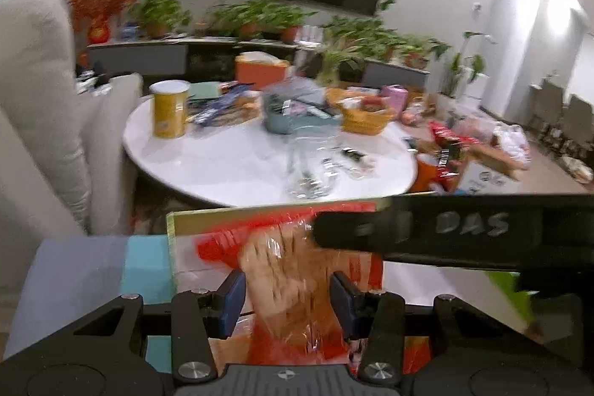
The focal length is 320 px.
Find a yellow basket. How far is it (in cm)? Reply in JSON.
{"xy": [357, 121], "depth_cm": 80.5}
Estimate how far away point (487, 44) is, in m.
2.819
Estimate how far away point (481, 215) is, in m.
0.073
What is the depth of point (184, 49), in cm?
180.1
